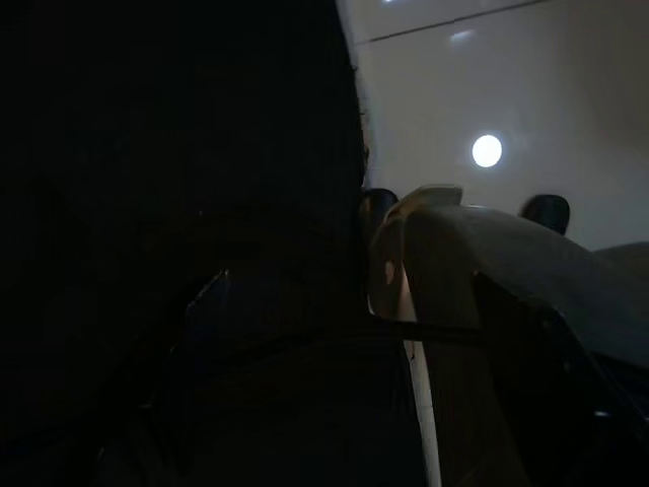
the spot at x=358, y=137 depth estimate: 23.6in
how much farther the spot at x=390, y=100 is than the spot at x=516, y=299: 20.2in
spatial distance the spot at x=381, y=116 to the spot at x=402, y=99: 1.4in
